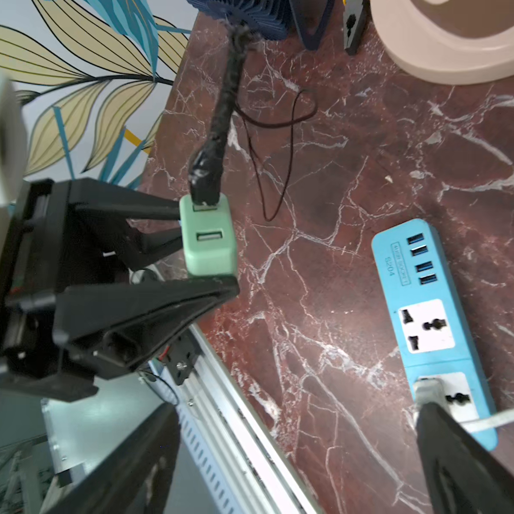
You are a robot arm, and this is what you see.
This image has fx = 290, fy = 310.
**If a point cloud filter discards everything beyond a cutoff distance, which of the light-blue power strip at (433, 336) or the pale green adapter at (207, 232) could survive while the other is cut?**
The pale green adapter.

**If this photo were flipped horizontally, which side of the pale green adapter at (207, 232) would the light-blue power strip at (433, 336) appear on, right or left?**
Left.

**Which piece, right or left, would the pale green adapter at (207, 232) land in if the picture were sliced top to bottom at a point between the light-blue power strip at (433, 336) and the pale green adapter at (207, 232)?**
Left.

